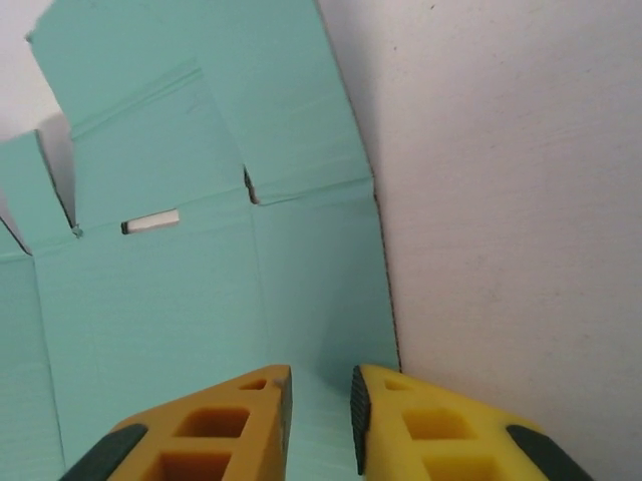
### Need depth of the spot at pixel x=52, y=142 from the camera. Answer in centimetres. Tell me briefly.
The spot at pixel x=52, y=142 lies at roughly 18.5 centimetres from the camera.

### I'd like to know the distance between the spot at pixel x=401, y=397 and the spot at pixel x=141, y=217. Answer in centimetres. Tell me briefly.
distance from the spot at pixel x=401, y=397 to the spot at pixel x=141, y=217 is roughly 11.5 centimetres

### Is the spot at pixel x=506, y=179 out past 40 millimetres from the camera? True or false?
True.

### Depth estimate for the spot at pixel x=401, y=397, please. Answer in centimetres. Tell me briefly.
The z-distance from the camera to the spot at pixel x=401, y=397 is 7.4 centimetres.

